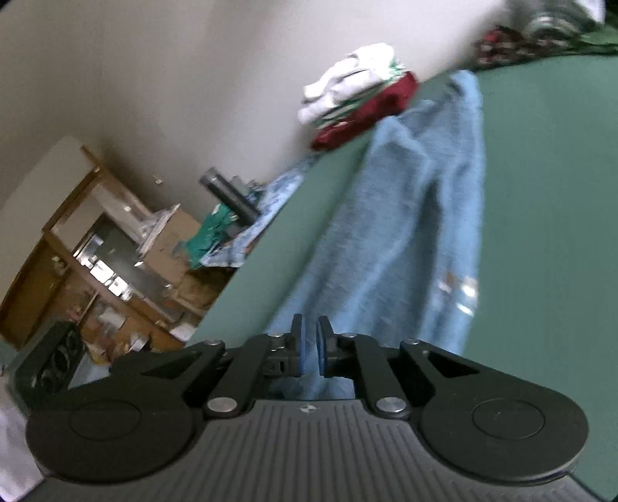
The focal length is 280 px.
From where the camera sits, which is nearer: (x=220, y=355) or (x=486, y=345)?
(x=220, y=355)

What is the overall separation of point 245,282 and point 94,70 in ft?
4.694

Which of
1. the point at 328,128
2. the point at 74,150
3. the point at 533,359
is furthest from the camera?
the point at 74,150

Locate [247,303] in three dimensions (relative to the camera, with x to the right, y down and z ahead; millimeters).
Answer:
(-92, 87, 435)

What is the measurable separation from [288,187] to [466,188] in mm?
639

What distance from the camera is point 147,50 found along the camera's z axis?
0.747m

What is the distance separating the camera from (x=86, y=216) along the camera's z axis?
2.299 m

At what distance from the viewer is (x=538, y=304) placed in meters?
0.123

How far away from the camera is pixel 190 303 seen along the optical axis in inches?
49.83

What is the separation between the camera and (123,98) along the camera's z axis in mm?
1037

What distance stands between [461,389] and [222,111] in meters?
1.080

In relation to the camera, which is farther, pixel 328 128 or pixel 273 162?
pixel 273 162

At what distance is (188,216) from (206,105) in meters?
0.697

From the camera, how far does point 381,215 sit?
26.1cm

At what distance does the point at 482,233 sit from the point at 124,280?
3132mm

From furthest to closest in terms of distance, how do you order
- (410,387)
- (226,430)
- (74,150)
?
(74,150) > (410,387) > (226,430)

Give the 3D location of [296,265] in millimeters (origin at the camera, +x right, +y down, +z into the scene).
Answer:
(-13, 25, 399)

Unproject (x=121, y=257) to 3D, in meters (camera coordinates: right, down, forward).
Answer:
(-1.975, 0.096, 2.577)

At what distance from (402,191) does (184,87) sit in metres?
0.995

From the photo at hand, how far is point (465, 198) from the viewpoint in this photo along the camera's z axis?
0.635 ft

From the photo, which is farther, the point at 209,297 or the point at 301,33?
the point at 209,297

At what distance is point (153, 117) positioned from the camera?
1.088 metres

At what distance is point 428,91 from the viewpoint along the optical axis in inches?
18.73
